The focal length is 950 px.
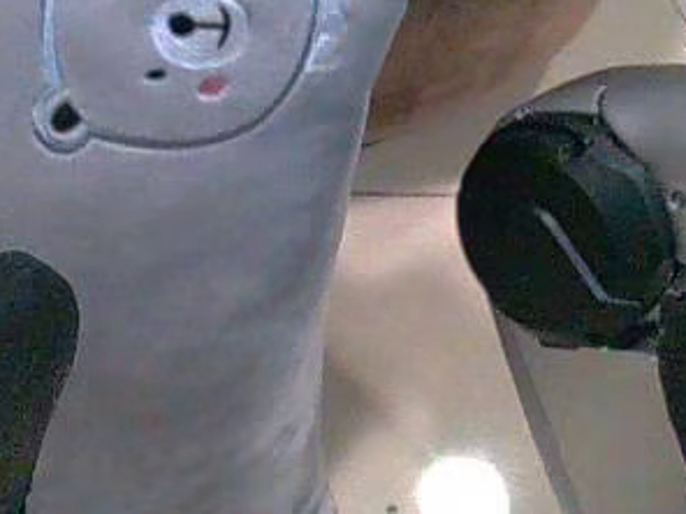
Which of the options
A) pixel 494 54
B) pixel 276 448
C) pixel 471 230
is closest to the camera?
pixel 471 230

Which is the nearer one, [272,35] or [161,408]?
[272,35]

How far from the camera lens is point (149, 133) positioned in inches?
11.42

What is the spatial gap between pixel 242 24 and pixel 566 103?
0.125m

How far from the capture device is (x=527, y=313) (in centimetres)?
35.2

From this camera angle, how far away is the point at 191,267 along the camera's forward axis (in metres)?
0.327

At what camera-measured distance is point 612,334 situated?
331mm

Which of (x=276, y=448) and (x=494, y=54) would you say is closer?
(x=276, y=448)

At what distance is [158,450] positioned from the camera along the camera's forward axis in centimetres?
40.1

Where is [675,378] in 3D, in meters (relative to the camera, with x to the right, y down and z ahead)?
(0.035, 0.013, 0.103)

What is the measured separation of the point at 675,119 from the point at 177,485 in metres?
0.266

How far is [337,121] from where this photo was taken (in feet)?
1.030

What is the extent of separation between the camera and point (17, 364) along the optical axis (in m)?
0.083

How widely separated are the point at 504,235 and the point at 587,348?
2.02 inches

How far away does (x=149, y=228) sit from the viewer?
31.0cm

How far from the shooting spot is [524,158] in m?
0.331

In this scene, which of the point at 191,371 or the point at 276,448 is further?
the point at 276,448

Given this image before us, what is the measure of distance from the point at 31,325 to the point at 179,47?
0.202 m

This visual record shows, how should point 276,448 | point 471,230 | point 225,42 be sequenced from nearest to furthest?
point 225,42 → point 471,230 → point 276,448

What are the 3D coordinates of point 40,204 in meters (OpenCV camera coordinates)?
(-0.095, -0.016, 0.294)

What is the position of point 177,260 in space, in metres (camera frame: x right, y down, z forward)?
(-0.057, 0.001, 0.323)

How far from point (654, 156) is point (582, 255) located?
0.130 feet

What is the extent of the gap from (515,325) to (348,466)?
0.299 meters
